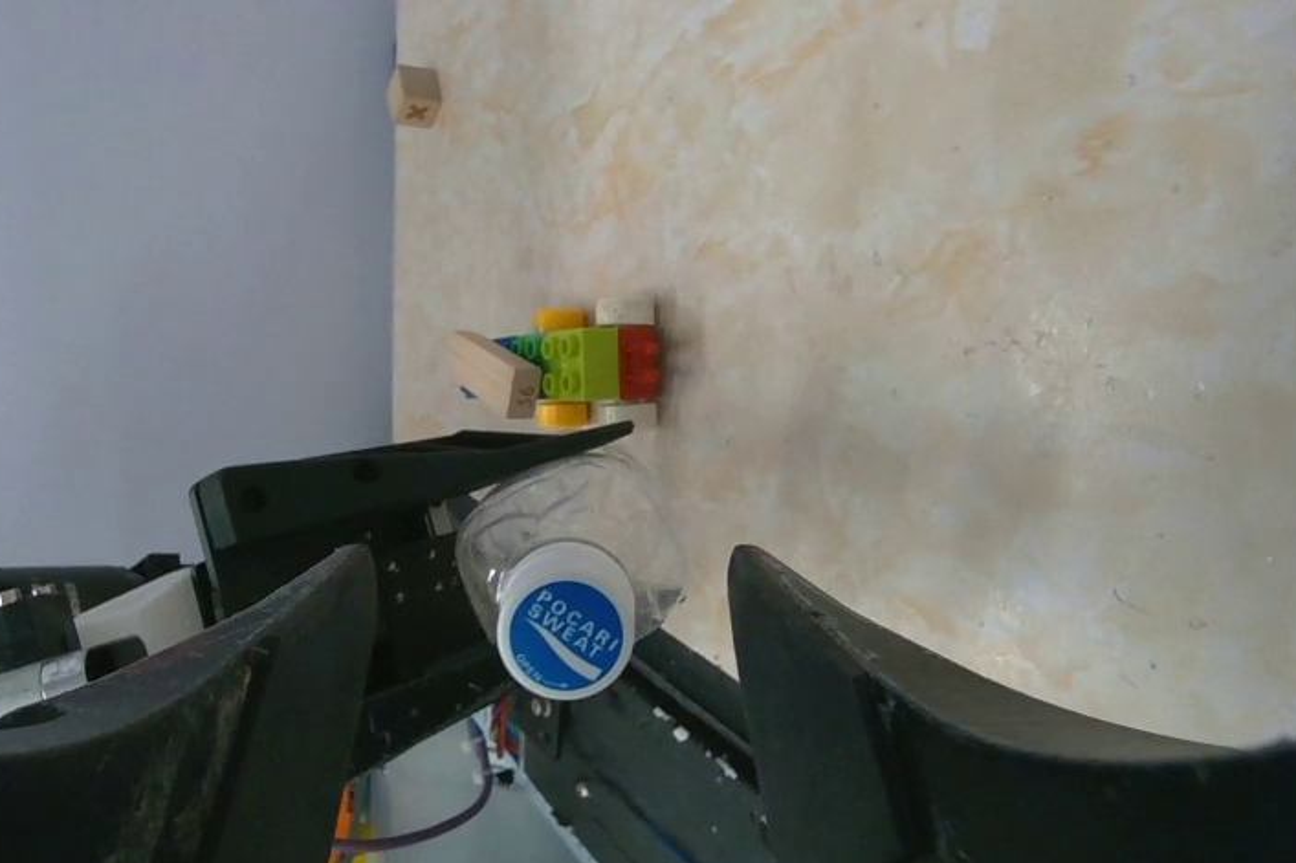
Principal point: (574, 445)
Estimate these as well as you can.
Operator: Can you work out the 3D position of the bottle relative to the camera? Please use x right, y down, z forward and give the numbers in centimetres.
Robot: (-0.2, 2.2, 17.6)
